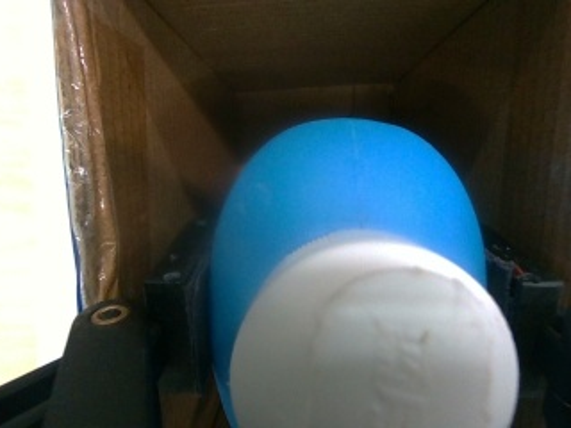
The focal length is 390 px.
Tell me the distance from the viewpoint to the bottle at column 348, row 205. Give it in cm.
Answer: 6.9
What is the distance between the camera and the box at column 113, row 161 (cm)?
Answer: 7.8
What depth does the camera see the spot at column 129, row 314 at (cm)?
Answer: 6.8
Camera-to-spot at column 157, row 184 range (cm)?
Answer: 8.5
